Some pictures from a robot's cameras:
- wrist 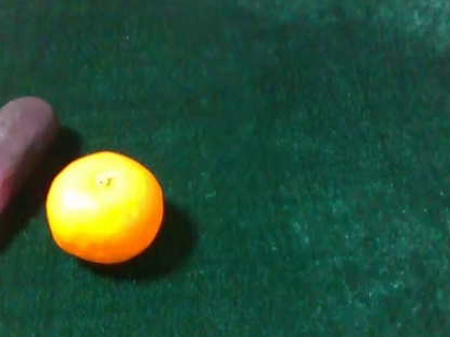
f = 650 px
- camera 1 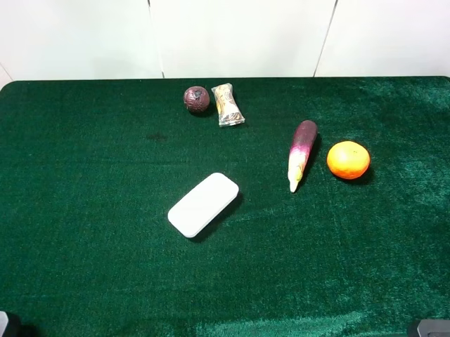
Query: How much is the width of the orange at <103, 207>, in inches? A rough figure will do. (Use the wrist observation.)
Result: 3in
